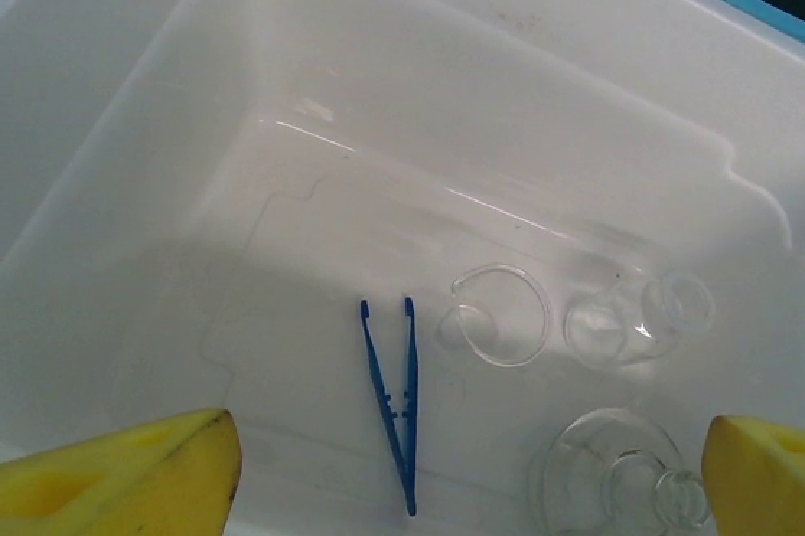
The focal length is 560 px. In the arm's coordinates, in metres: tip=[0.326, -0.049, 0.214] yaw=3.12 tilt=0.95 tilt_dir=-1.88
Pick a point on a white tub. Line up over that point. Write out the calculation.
White tub: pixel (286, 105)
Where the gripper would land: (314, 474)
Error right in the image ≈ -0.040 m
Error up in the image ≈ 0.192 m
Image right, in the arm's axes = (cos(yaw), sin(yaw)) = (cos(3.12), sin(3.12)) = (-1.000, 0.022)
Image up, in the arm's axes = (-sin(yaw), cos(yaw)) = (-0.022, -1.000)
Move = error right * image right + error up * image up = -0.040 * (-1.000, 0.022) + 0.192 * (-0.022, -1.000) = (0.036, -0.193) m
New position = tip + move = (0.326, -0.049) + (0.036, -0.193) = (0.362, -0.242) m
Length of the move = sqrt(0.036^2 + (-0.193)^2) = 0.196 m
Lined up before the move (within 0.02 m)? 0.196 >= 0.02, so no
